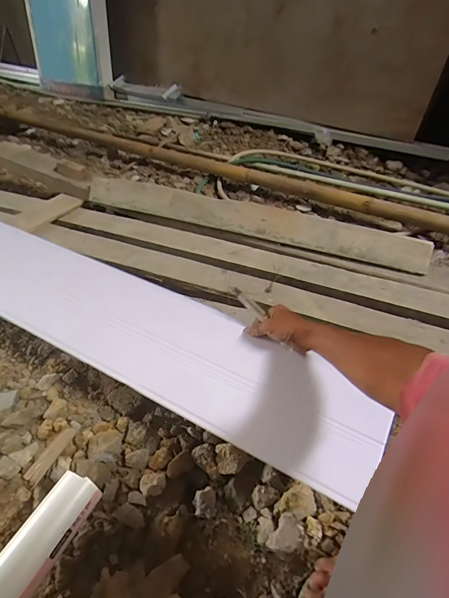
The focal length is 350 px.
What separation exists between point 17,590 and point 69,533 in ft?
0.279

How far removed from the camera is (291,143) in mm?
1898

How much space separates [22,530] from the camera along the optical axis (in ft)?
1.734

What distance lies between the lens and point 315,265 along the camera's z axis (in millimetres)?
1026

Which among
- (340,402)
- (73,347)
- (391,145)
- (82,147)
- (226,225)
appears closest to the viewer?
(340,402)

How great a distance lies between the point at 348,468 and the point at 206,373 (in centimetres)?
28.2

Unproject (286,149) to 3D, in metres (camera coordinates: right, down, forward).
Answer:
(0.337, -0.817, 1.892)

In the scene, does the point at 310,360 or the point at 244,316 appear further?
the point at 244,316

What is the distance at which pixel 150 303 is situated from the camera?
741 millimetres

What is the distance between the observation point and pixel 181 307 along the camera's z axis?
28.71 inches

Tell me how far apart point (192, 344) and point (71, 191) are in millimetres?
957

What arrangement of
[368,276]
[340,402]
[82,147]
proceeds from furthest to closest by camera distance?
1. [82,147]
2. [368,276]
3. [340,402]

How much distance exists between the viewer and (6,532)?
24.10 inches

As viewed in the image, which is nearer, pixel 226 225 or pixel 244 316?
pixel 244 316

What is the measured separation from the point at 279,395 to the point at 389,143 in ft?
5.351

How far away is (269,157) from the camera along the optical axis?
1759 millimetres

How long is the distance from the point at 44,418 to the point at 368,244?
3.126ft

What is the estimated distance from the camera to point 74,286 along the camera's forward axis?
798 mm

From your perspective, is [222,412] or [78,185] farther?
[78,185]

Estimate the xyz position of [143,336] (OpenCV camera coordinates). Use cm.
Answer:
(-16.4, 7.6, 70.7)

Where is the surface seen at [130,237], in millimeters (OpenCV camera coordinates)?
(-299, -195, 1105)

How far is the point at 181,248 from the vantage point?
1069 millimetres

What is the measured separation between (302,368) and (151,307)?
33.1 centimetres
